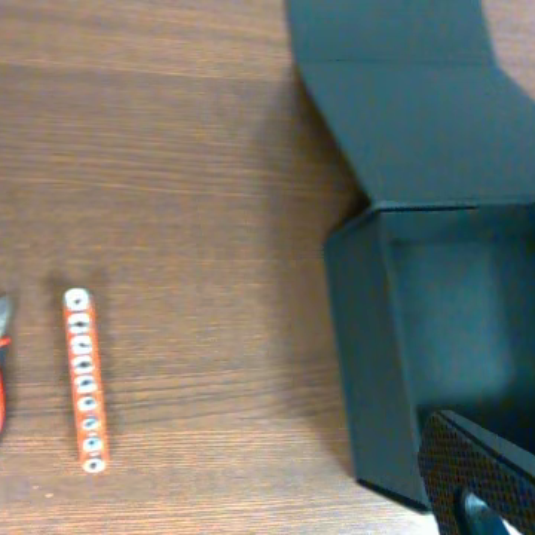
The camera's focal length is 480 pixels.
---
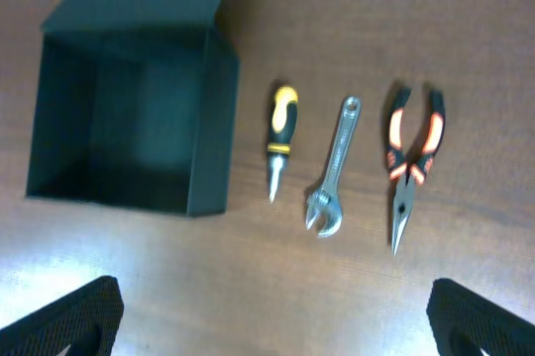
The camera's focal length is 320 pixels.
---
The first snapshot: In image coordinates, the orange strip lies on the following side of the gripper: left.
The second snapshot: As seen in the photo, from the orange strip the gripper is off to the left.
